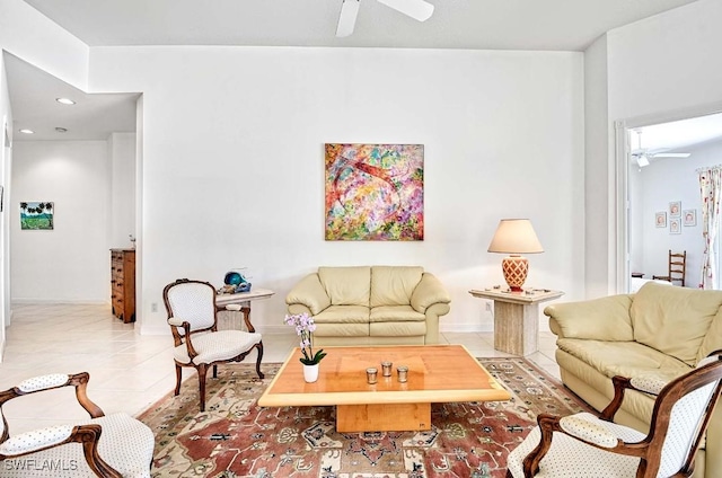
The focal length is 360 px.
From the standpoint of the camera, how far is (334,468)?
188cm

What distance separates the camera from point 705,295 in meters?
2.39

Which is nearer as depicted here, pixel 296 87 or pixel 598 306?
pixel 598 306

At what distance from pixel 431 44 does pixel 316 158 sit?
1.98m

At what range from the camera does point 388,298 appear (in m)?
4.08

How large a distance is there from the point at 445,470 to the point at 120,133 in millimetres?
6897

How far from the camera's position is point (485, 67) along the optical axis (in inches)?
179

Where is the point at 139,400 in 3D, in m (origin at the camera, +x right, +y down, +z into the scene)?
(-1.64, 1.20, 2.67)

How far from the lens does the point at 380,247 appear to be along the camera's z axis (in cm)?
455

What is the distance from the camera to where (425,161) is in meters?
4.55

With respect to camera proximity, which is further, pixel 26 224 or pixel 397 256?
pixel 26 224

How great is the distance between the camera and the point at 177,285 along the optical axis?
309 cm

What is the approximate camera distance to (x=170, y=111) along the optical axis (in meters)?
4.50

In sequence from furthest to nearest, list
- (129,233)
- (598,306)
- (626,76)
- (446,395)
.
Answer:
(129,233), (626,76), (598,306), (446,395)

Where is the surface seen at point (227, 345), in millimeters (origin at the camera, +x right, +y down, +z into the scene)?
(-1015, 810, 2746)

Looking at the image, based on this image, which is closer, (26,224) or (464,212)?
(464,212)

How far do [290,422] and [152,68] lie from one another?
14.7 ft

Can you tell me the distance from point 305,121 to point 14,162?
19.5 ft

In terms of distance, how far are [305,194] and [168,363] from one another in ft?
7.71

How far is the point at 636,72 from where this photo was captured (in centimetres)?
398

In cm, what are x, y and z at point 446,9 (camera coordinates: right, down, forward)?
(88, -238, 375)

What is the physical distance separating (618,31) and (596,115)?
91 centimetres

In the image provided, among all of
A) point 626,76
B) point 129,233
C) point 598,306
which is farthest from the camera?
point 129,233
